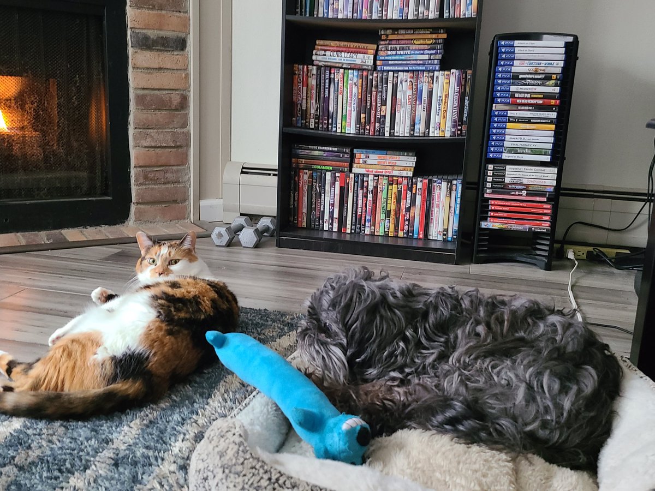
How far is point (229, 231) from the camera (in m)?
2.453
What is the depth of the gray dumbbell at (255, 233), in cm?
246.5
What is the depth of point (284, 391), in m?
0.930
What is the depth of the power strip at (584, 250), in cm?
252.1
